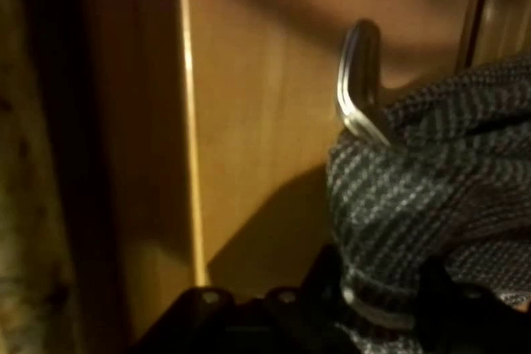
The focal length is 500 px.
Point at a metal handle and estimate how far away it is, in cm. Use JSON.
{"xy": [358, 82], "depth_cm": 14.0}
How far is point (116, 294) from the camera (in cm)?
12.7
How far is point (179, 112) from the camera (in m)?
0.112
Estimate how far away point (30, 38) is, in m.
0.079
